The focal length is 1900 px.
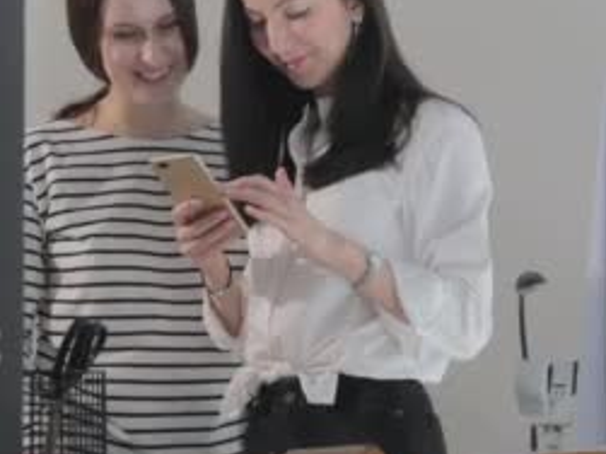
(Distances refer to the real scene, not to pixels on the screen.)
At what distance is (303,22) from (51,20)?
148cm

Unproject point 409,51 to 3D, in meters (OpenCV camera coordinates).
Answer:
(0.20, -0.33, 3.58)

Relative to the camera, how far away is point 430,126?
2.16 meters

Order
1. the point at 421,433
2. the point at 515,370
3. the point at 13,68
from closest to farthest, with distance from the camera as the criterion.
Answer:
the point at 13,68
the point at 421,433
the point at 515,370

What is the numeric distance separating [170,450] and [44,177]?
15.4 inches

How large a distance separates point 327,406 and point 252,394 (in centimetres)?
10

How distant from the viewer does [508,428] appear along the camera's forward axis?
3.51 m

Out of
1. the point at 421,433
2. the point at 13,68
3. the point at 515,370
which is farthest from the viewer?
the point at 515,370

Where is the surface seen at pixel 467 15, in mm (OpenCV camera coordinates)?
(308, -396, 3585)

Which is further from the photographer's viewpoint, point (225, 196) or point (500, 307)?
point (500, 307)

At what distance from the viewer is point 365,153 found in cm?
215

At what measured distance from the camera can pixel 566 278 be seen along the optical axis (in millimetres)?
3530

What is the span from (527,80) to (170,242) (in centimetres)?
141

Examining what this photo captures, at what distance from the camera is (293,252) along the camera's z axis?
84.6 inches

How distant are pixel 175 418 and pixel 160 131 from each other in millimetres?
379

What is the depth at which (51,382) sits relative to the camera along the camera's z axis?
1968mm

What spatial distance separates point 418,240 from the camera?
214cm

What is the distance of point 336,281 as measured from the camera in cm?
211

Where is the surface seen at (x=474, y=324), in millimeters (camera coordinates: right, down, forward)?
(190, 108, 2119)

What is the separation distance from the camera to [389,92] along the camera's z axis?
2212 millimetres

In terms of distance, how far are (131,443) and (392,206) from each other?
16.6 inches

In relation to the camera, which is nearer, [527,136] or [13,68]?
[13,68]
